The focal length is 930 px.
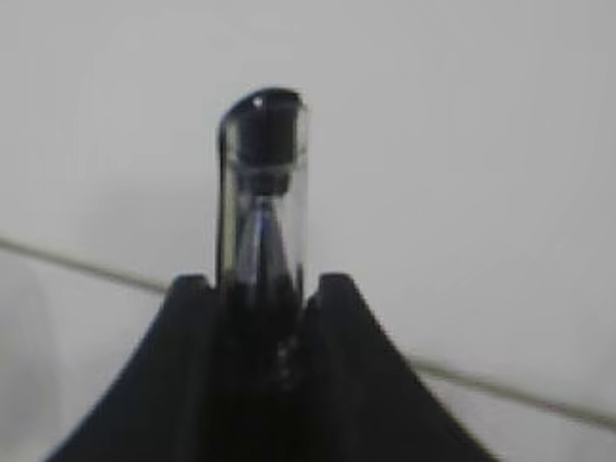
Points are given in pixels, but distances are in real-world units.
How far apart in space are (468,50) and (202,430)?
0.41 m

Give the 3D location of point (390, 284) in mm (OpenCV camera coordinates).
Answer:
(34, 22, 397)

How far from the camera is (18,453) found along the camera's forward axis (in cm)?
36.1

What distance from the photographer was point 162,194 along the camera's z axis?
0.43m

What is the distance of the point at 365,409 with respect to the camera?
8.8cm

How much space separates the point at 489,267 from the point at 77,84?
223 millimetres

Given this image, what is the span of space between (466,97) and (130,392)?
38.3cm

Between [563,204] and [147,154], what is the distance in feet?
0.63

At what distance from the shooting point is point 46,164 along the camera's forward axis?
0.44m

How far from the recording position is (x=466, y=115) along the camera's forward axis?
0.45 m

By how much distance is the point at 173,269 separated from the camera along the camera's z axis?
1.330 ft

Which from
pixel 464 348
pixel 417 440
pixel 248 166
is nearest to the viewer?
pixel 417 440

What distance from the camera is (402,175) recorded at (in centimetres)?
42.8

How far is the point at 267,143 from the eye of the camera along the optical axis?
109 mm

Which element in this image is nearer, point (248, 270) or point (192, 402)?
point (192, 402)

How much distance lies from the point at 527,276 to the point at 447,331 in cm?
4.3

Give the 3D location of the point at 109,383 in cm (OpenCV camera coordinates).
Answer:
(-7.8, 5.9, 37.6)

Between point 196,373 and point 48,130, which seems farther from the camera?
point 48,130

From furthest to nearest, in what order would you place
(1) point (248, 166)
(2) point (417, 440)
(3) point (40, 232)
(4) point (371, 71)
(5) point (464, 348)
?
(4) point (371, 71) > (3) point (40, 232) > (5) point (464, 348) > (1) point (248, 166) > (2) point (417, 440)

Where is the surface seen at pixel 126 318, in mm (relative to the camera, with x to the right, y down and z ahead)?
(-75, 36, 392)

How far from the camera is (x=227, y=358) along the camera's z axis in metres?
0.11

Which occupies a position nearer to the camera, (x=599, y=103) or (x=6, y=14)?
(x=599, y=103)

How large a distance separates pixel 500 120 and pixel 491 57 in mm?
41
